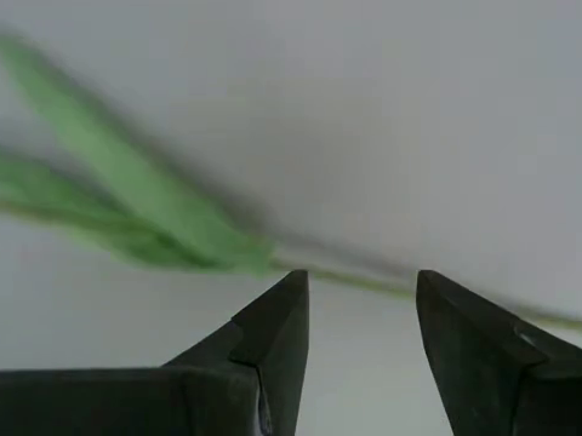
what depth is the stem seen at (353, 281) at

Roughly 6.2 in.

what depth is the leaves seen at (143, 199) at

Roughly 5.1 in.

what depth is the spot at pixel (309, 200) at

Roughly 5.6 in.

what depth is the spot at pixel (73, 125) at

Roughly 4.9 in.

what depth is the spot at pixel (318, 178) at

Roughly 5.4 in.

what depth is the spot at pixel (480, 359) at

Roughly 2.7 in.

